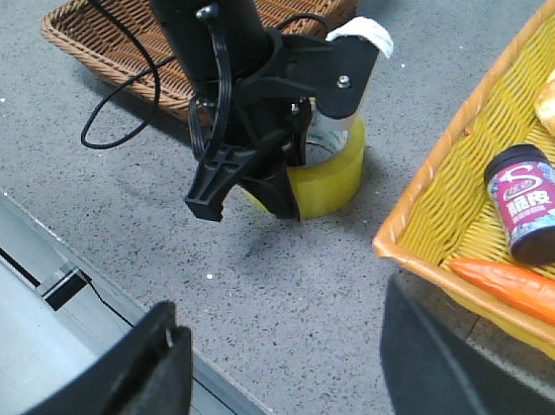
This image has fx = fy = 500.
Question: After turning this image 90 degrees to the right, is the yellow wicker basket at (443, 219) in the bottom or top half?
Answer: Bottom.

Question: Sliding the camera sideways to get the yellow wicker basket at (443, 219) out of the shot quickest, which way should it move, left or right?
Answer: Left.

